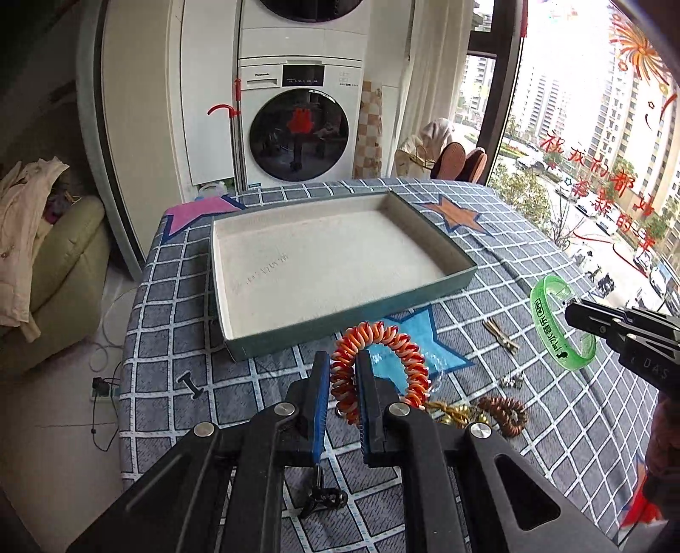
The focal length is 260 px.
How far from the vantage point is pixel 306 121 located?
105.1 centimetres

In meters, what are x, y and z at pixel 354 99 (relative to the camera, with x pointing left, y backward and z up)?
(-0.056, -1.052, 0.954)

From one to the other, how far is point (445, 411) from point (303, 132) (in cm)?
127.1

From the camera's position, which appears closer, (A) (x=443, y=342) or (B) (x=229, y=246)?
(A) (x=443, y=342)

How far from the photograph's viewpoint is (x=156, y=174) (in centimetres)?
71.3

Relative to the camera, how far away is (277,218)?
1.192 ft

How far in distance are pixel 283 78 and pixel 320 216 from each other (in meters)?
0.977

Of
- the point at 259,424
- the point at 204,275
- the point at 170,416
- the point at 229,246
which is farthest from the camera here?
the point at 229,246

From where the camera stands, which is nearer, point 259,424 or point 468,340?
point 259,424

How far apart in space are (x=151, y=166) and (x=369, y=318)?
3.172ft

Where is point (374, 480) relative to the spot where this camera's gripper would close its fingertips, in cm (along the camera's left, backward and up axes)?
(-2.4, -2.6, -10.5)

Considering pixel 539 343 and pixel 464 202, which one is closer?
pixel 539 343

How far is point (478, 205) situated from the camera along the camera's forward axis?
1.699 feet

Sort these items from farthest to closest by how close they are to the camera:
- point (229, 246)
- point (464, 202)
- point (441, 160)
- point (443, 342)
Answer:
1. point (441, 160)
2. point (464, 202)
3. point (229, 246)
4. point (443, 342)

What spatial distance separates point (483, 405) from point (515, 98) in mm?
1392

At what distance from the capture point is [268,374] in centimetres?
21.4

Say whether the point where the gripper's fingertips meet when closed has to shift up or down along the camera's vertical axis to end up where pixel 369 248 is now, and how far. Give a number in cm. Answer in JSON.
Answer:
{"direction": "up", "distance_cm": 9.2}

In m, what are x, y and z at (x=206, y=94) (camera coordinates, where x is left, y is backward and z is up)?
(0.600, -0.795, 0.864)

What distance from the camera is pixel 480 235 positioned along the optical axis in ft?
1.376

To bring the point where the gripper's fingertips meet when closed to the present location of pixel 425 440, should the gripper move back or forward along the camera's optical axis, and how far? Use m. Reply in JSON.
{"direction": "back", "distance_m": 0.071}

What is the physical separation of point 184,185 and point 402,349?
1.105 m

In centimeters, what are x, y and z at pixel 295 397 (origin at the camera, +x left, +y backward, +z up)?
(1.7, -8.6, -3.7)

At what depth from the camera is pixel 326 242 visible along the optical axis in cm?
34.9

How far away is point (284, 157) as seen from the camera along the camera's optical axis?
1146mm

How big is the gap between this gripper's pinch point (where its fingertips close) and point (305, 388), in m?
0.043

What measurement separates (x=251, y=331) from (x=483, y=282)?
0.300m

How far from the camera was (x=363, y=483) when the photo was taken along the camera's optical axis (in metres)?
0.155
